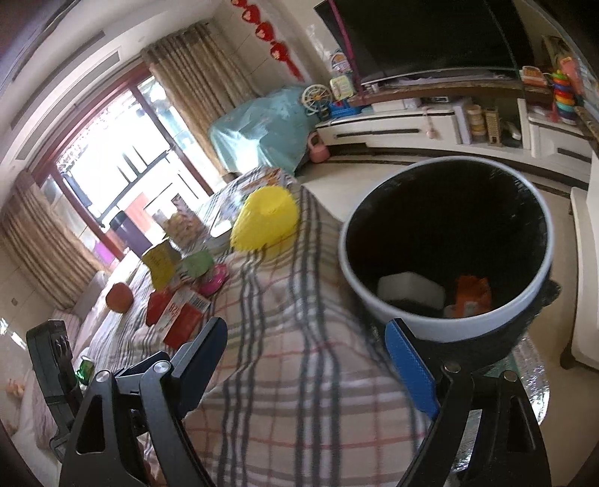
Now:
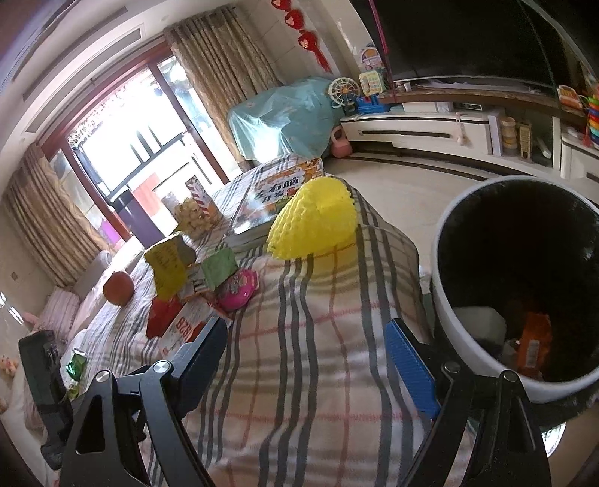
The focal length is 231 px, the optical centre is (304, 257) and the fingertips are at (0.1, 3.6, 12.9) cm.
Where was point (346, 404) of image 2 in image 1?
[281, 345]
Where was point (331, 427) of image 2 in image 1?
[271, 363]
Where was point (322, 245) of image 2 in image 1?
[271, 237]
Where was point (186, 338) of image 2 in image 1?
[175, 317]
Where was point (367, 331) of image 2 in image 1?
[291, 290]
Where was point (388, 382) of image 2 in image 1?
[304, 323]
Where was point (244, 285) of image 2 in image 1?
[217, 274]
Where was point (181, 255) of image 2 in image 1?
[170, 254]
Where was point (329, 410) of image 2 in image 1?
[270, 352]
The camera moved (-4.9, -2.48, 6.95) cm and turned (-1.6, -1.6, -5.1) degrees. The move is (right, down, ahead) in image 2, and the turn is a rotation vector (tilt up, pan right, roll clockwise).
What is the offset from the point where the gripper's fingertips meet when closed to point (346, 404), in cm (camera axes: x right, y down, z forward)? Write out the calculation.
In image 1: (281, 345)
Lens distortion: too large to triangulate
Estimated depth ≈ 12.6 cm
Right of the camera ≈ 2.7 cm
Down from the camera ≈ 9.5 cm
Offset = (right, down, depth) − fingertips = (2.7, 9.5, 12.6) − (0.1, 3.6, 12.9) = (2.6, 5.9, -0.3) cm
Between the fingers? no
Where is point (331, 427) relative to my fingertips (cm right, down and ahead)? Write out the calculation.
In image 1: (271, 363)
Lens distortion: too large to triangulate
Estimated depth ≈ 11.8 cm
Right of the camera ≈ 1.7 cm
Down from the camera ≈ 10.9 cm
Offset = (right, down, depth) − fingertips = (1.7, 10.9, 11.8) − (0.1, 3.6, 12.9) = (1.6, 7.3, -1.1) cm
Between the fingers? no
